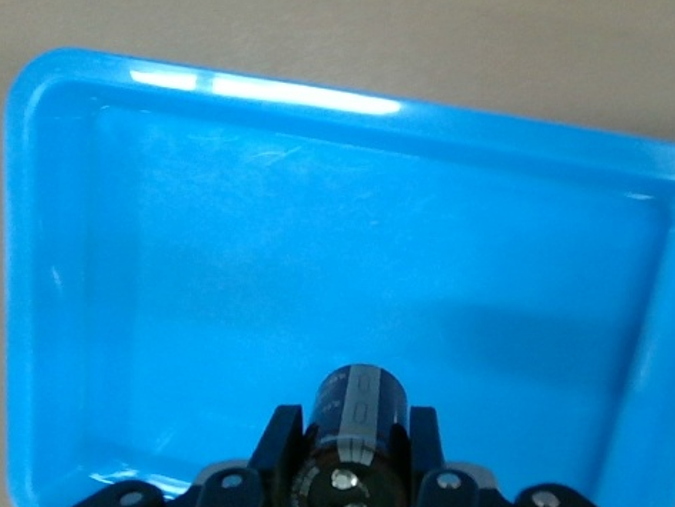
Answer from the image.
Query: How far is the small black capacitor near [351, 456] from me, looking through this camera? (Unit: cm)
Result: 12.8 cm
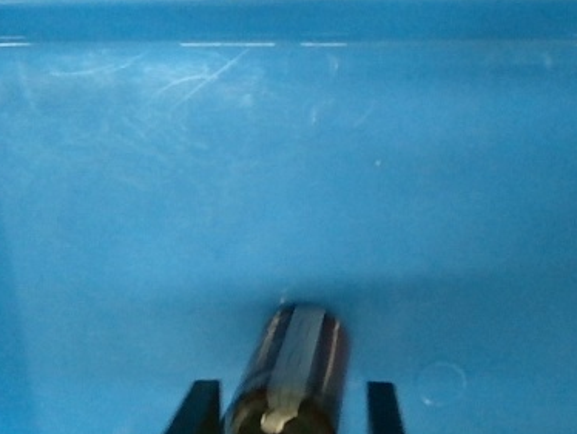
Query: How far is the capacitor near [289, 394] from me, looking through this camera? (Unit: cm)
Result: 14.9 cm
